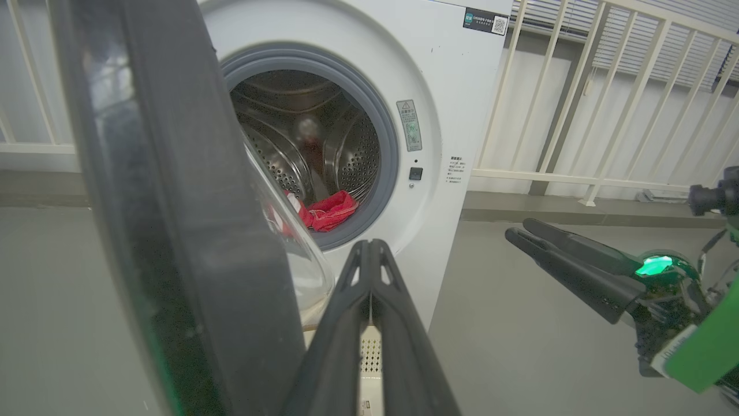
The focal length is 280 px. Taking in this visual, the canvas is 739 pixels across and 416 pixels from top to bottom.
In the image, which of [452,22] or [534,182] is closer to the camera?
[452,22]

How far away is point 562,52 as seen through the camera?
53.13 inches

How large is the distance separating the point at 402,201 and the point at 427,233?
7.8cm

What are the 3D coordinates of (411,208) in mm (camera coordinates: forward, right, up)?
(519, 77, 27)

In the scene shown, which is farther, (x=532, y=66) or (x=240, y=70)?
(x=532, y=66)

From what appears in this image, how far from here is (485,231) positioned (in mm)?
1376

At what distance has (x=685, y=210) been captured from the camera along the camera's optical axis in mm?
1651

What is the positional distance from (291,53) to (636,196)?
2.221 m

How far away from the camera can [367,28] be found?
37.6 cm

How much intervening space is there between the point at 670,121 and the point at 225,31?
219.9cm

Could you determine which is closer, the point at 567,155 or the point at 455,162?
the point at 455,162

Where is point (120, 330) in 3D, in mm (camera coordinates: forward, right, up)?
(686, -631, -270)

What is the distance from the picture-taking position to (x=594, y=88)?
139.9cm

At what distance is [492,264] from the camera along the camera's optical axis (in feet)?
3.688

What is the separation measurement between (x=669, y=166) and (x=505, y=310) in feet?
5.501

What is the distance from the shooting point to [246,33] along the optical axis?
1.195ft

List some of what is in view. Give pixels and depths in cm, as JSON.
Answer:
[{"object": "pale slatted railing", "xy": [577, 178], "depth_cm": 157.2}]

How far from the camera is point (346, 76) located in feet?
1.324
